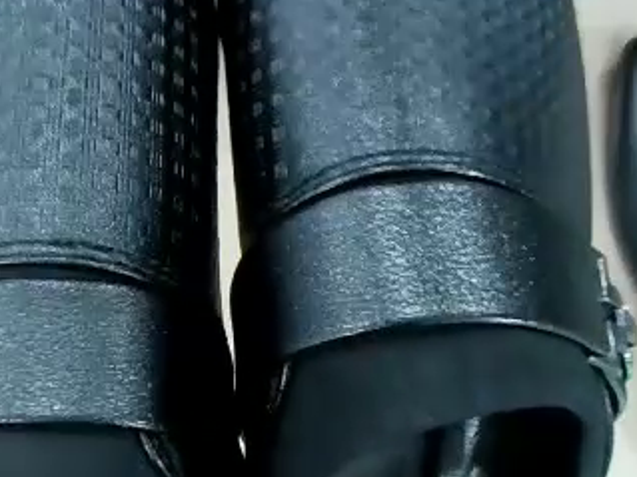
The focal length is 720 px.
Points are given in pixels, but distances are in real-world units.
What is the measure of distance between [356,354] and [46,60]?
70 millimetres

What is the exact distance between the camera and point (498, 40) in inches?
4.91

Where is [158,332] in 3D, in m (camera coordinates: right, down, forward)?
(-0.025, 0.014, 0.109)

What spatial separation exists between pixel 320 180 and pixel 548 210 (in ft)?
0.129

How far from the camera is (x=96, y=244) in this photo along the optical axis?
10.8cm

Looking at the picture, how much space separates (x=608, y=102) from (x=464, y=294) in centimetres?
37.6

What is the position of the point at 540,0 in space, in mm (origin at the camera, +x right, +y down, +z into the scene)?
(43, -46, 131)

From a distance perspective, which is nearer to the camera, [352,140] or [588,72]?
[352,140]

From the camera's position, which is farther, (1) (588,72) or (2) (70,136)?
(1) (588,72)

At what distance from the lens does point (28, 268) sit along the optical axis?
0.104 m

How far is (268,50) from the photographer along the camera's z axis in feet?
0.415

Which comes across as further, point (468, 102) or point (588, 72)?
point (588, 72)

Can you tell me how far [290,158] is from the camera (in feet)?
0.397

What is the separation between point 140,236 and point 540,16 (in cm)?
8.4

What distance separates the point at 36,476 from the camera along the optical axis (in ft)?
0.303

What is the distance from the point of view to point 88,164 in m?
0.112

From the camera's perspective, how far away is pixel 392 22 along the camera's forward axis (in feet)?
0.400
